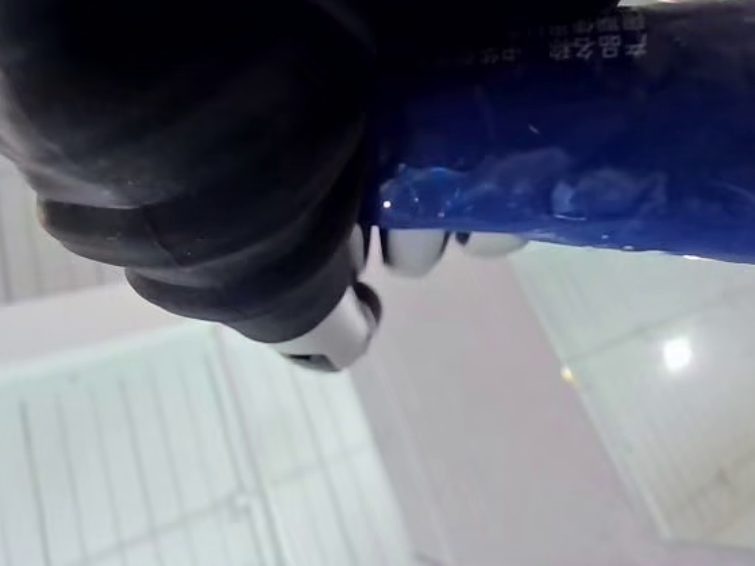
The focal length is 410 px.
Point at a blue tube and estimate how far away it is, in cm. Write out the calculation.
Position in the image: (648, 127)
Edges: (587, 19), (587, 245)
Apparent span = 245 - 19 = 226 px
Actual span ~ 4.2 cm
Depth = focal length * actual span / apparent span = 410 * 4.2 / 226 = 7.6 cm
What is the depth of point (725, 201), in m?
0.07
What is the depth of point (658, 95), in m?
0.07
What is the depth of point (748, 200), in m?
0.07
